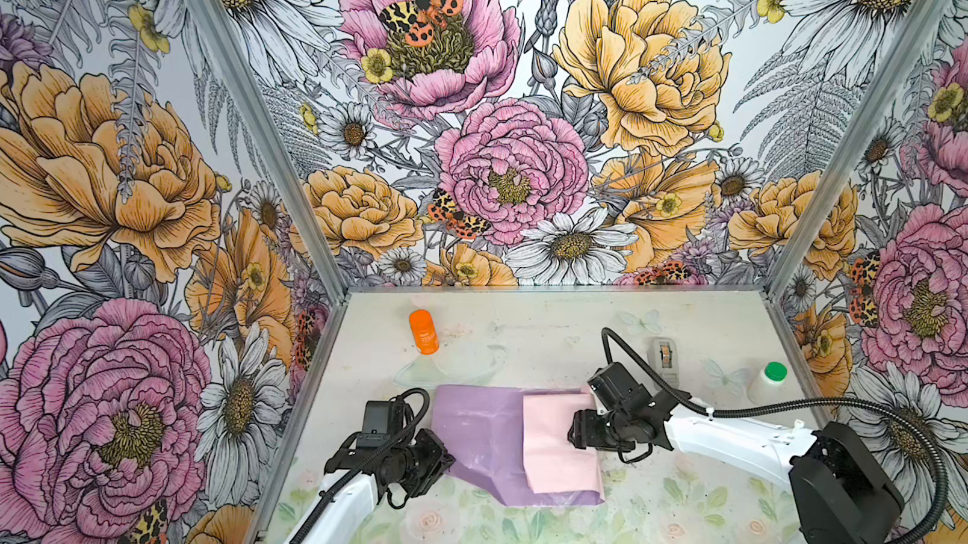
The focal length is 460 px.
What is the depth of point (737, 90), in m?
0.902
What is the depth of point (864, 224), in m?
0.952
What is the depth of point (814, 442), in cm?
49.0
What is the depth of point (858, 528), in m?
0.454
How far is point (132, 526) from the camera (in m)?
0.636
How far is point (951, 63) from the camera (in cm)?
75.3
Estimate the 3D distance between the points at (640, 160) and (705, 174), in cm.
15.5
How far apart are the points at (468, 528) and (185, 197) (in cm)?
73.3
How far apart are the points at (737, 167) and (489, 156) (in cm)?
55.4
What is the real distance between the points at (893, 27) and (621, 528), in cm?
103.2
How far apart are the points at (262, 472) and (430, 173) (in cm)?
72.6
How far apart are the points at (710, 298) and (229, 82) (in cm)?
116.8
